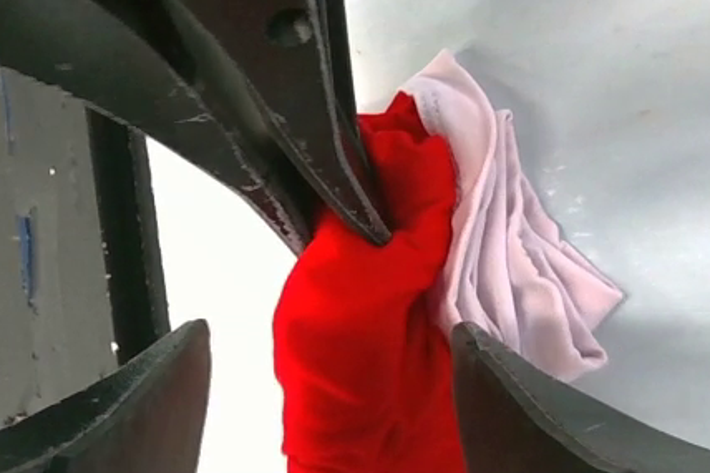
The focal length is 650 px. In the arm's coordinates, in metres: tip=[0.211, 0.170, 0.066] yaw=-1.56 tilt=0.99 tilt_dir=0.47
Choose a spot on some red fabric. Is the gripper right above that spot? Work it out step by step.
Red fabric: at (362, 349)
Going straight down, the gripper lands at: (346, 332)
Gap right in the image: about 0.003 m
Gap up in the image: about -0.004 m
Image right, in the arm's axes = (cos(yaw), sin(yaw)) = (cos(-1.56), sin(-1.56)) = (0.011, -1.000)
Image up, in the arm's axes = (-sin(yaw), cos(yaw)) = (1.000, 0.011)
Move = gap right * image right + gap up * image up = 0.003 * (0.011, -1.000) + (-0.004) * (1.000, 0.011) = (-0.004, -0.003) m
Target = tip + move = (0.211, 0.170) + (-0.004, -0.003) = (0.207, 0.167) m
Length of the move = sqrt((-0.004)^2 + (-0.003)^2) = 0.005 m
Lined up (within 0.02 m)? 0.005 < 0.02, so yes
